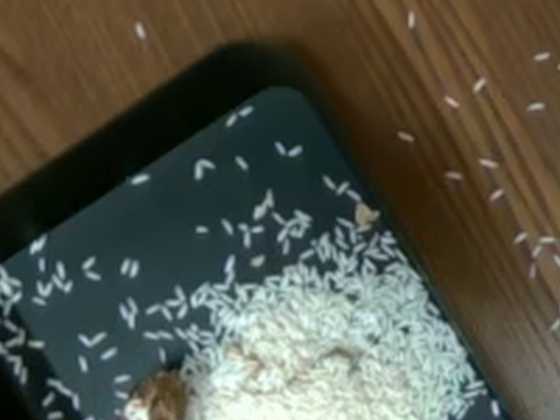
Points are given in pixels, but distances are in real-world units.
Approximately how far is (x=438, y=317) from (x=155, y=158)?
0.420 feet

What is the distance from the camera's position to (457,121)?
13.65 inches

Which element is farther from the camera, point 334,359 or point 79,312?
point 79,312

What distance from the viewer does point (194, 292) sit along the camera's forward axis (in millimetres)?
371

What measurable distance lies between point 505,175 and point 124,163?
0.149 meters

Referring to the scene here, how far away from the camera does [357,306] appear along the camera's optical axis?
0.353 meters

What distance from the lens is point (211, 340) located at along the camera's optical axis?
368mm

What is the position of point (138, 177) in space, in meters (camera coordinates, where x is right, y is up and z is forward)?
(-0.054, 0.012, 0.378)

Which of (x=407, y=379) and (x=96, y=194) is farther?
(x=96, y=194)

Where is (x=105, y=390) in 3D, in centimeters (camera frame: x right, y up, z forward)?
(-7.0, -7.4, 38.1)

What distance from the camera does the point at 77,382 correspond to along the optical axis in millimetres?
385

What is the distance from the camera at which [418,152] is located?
350 millimetres

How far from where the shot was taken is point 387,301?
1.147 ft

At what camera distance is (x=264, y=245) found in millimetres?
363

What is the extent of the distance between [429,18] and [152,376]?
0.179m

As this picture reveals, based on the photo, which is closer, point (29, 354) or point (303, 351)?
point (303, 351)

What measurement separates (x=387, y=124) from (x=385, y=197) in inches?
1.10

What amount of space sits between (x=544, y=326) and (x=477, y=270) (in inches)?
1.33

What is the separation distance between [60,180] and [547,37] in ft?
0.641

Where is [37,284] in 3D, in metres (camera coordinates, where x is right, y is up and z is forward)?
(-0.096, -0.031, 0.390)

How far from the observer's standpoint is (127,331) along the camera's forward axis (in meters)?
0.379
